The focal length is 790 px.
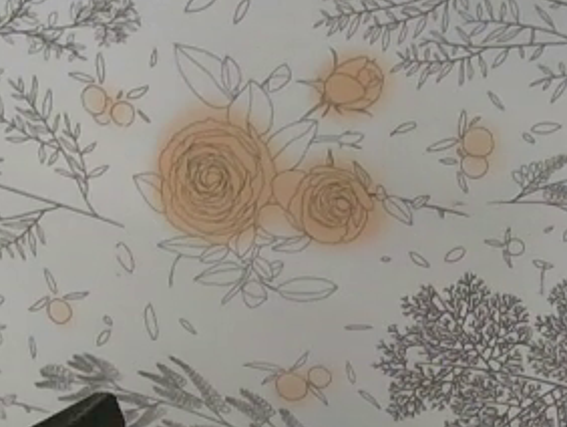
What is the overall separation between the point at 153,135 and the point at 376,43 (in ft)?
0.266

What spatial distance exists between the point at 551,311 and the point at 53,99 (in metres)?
0.184

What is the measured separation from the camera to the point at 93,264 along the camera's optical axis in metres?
0.288

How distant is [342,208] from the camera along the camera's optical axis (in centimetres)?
26.8

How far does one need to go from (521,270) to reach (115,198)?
0.465ft

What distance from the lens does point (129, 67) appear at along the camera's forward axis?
276mm

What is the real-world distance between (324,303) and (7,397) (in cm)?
12.9

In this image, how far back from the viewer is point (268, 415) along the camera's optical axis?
0.284 meters

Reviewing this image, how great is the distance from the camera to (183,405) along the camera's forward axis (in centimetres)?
29.0

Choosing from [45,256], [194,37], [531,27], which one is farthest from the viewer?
[45,256]

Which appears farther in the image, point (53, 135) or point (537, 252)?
point (53, 135)

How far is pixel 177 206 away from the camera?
0.279 meters

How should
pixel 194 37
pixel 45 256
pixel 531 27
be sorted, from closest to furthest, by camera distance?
pixel 531 27 < pixel 194 37 < pixel 45 256

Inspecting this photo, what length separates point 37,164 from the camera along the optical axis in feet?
0.942

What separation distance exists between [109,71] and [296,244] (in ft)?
0.279

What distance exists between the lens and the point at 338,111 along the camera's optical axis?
0.264m

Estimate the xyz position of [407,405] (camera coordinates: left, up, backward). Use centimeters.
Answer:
(-4.4, -6.8, -27.3)

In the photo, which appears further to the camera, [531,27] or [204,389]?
[204,389]

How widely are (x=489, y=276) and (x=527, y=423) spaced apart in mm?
55

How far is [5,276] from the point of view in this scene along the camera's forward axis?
0.296 meters

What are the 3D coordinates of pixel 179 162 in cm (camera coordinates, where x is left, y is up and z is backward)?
(3.5, 1.7, -27.7)

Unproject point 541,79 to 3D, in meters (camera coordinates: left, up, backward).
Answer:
(-0.082, 0.042, -0.250)
